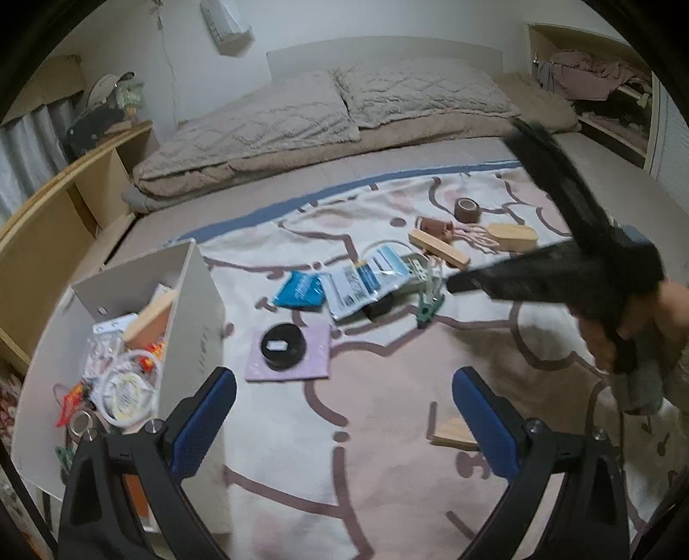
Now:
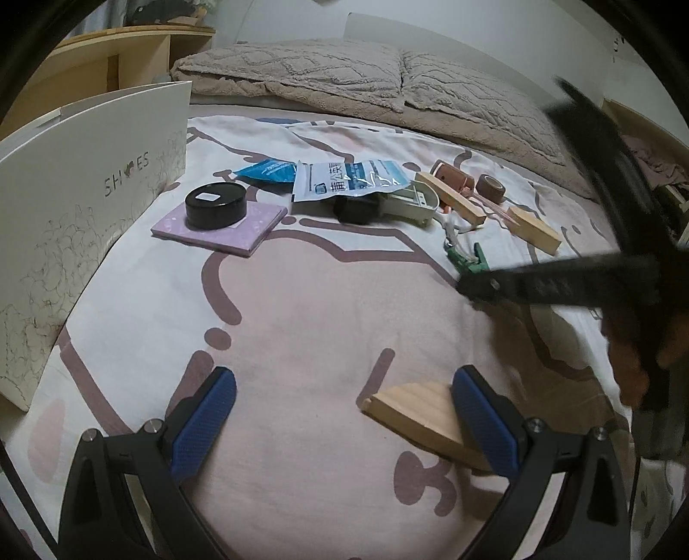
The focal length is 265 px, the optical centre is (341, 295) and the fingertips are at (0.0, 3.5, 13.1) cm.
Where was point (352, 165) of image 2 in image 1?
[362, 269]
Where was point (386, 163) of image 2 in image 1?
[384, 251]
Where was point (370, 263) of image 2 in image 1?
[404, 348]
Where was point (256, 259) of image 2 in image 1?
[334, 377]
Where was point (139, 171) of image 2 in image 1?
[208, 342]
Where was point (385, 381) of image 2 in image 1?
[437, 422]
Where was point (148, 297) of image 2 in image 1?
[281, 430]
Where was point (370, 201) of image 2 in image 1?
[386, 299]
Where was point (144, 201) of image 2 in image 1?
[220, 355]
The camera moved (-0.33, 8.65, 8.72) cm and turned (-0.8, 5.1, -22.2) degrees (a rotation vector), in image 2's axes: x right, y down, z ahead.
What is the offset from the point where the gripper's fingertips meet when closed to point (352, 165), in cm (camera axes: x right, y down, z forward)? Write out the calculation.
Same point in image 1: (362, 269)
Lens distortion: too large to triangulate
Depth ~ 21.5 cm
Right of the camera ~ 0.9 cm
Down from the camera ~ -11.5 cm
From the fingertips = (right, down, depth) - fingertips = (0.9, -11.5, 21.5) - (0.0, 3.5, 13.1) = (0.9, -15.0, 8.4) cm
Between the fingers? no
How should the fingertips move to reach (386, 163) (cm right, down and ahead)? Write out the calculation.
Same point in image 1: (384, 251)
Lens distortion: too large to triangulate
Depth ~ 22.3 cm
Right of the camera ~ 4.2 cm
Down from the camera ~ -12.2 cm
From the fingertips = (right, down, depth) - fingertips = (4.2, -12.2, 22.3) - (0.0, 3.5, 13.1) = (4.2, -15.7, 9.2) cm
Between the fingers? no
